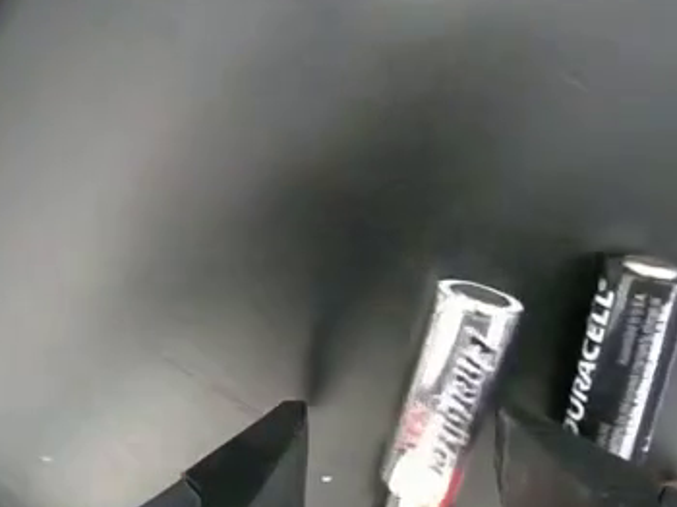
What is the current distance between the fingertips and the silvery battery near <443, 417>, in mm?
8 millimetres
